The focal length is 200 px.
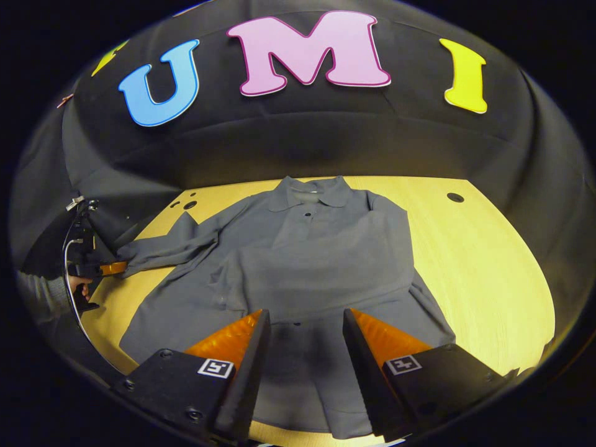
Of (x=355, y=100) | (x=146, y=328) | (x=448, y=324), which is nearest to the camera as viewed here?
(x=448, y=324)

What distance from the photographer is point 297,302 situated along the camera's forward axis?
0.266 metres

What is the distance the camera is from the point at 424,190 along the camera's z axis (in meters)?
0.481

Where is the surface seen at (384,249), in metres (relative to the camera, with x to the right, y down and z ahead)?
(0.147, 0.050, 0.313)

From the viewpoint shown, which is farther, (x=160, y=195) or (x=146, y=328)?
(x=160, y=195)

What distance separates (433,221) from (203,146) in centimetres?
66.8

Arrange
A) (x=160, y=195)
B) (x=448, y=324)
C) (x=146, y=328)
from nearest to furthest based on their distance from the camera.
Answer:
(x=448, y=324) < (x=146, y=328) < (x=160, y=195)

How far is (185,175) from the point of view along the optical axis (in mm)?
632

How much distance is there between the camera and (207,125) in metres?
0.456

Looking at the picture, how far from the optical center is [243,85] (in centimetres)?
36.6

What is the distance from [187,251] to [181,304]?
145mm

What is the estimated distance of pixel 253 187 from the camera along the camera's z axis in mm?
633

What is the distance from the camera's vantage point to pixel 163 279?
33.4 cm

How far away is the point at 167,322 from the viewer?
0.247 meters

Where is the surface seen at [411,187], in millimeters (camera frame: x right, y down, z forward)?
(332, -122, 505)

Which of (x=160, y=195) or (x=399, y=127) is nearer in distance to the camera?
(x=399, y=127)

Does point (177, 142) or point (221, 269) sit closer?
point (221, 269)

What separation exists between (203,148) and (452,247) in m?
0.710

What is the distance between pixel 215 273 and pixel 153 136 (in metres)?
0.552

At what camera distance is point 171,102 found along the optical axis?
0.363 m

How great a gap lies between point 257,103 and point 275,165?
226 millimetres

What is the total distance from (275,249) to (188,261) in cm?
20.3

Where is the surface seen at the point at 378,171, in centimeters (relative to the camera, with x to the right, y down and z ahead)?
(24.7, -18.5, 55.9)
